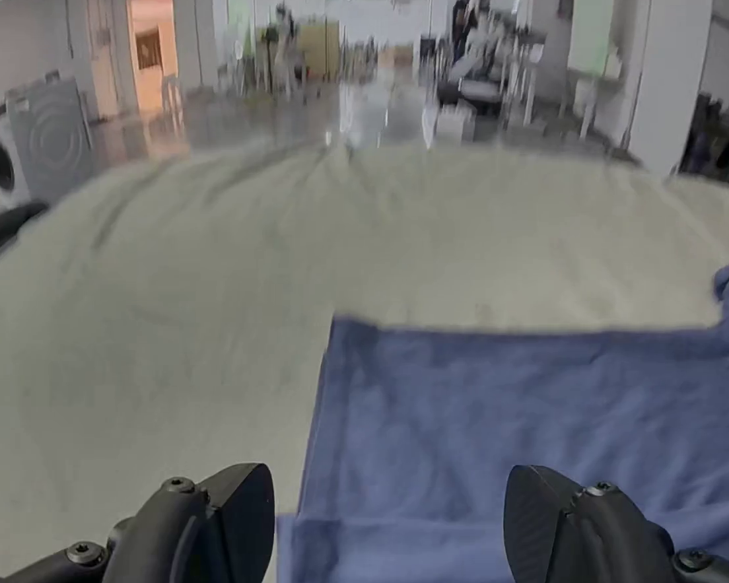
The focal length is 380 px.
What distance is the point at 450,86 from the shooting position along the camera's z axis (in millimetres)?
3507

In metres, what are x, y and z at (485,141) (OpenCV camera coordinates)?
(0.968, -1.230, 2.804)

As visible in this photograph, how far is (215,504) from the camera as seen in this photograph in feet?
0.246

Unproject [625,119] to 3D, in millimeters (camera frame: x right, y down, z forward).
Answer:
(2397, -1644, 2707)

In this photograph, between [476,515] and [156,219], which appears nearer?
[476,515]

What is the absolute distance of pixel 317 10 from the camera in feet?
17.873

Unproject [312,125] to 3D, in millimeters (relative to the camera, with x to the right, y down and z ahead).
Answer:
(-534, -1663, 3523)

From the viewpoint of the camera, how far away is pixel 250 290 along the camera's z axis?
390 millimetres

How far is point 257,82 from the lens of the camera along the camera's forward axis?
551.6 cm

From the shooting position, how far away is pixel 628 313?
1.135ft

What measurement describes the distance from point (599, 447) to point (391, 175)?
56.6 cm

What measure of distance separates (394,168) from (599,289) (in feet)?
1.489

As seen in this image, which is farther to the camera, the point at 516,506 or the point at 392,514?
the point at 392,514

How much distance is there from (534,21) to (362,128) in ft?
10.995

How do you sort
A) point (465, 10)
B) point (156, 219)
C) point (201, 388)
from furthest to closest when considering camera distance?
point (465, 10) > point (156, 219) > point (201, 388)

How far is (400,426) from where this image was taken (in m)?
0.254

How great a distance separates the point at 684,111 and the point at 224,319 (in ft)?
9.943

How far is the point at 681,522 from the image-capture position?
6.46 inches

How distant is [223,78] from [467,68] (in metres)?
4.358

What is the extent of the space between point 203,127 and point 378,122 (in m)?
2.072

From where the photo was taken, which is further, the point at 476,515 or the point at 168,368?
the point at 168,368

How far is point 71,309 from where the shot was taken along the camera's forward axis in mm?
374

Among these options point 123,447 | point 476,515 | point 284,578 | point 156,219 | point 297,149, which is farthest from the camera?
point 297,149
